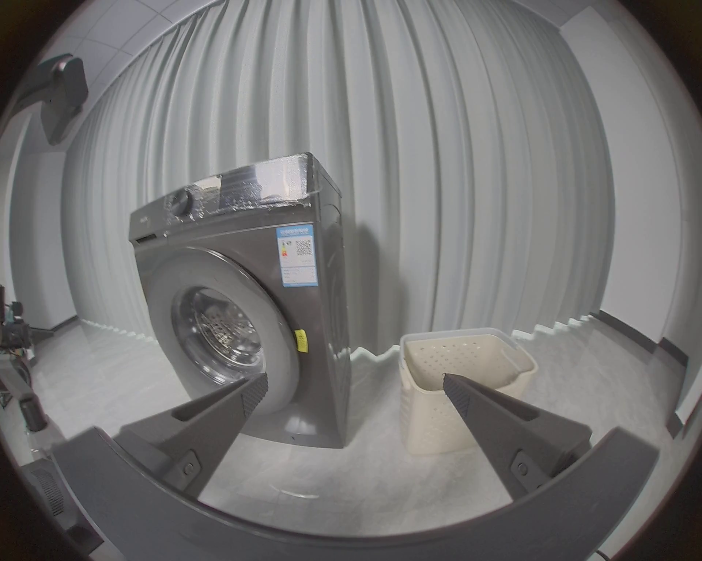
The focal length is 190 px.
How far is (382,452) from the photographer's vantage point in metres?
0.499

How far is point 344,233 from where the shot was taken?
86.7 centimetres

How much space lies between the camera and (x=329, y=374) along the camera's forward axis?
0.407 m

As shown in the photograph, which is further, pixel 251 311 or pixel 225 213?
pixel 251 311

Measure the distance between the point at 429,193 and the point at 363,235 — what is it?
0.364 m

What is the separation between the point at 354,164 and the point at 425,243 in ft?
1.620

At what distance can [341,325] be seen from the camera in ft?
1.790

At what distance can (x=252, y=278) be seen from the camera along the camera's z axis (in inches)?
13.76

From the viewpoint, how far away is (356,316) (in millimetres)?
967

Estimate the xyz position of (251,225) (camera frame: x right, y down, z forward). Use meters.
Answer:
(-0.182, -0.100, 0.317)

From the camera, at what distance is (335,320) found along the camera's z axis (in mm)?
442

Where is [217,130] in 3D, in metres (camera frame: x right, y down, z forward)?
(-0.692, -0.779, 0.689)

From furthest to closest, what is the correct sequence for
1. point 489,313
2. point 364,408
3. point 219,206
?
point 489,313 → point 364,408 → point 219,206

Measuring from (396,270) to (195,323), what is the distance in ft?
2.798

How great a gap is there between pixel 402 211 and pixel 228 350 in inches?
35.84

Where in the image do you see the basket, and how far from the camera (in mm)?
(431, 415), 400 mm

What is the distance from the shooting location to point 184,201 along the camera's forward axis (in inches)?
11.80

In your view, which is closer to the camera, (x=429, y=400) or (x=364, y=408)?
(x=429, y=400)
